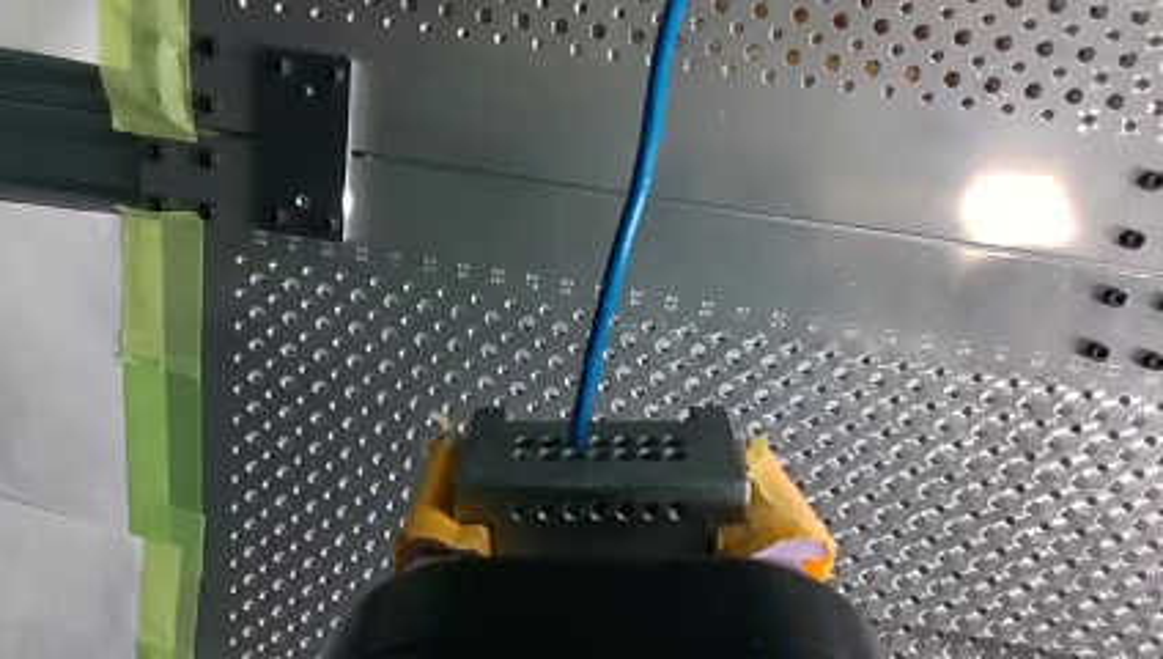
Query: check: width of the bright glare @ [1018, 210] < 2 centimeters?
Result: nope
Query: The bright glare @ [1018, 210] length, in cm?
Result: 5.6 centimeters.
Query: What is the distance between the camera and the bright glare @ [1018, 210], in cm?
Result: Around 42.9 centimeters.
